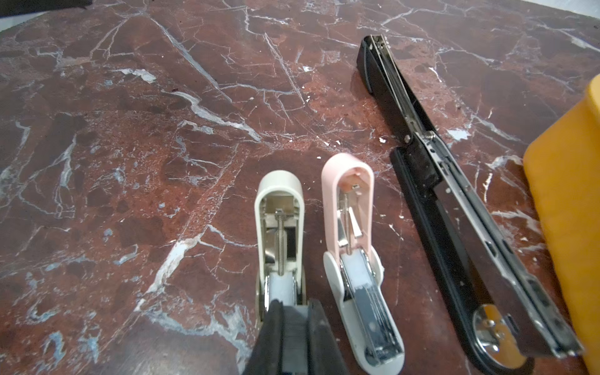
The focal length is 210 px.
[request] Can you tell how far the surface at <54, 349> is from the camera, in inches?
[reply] 4.7
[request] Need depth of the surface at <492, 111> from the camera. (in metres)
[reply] 0.224
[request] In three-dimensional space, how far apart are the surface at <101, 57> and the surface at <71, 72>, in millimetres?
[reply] 35
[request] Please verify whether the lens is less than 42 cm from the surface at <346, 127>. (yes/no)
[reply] yes
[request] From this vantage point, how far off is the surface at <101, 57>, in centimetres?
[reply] 25.2
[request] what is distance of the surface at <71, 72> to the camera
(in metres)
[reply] 0.237
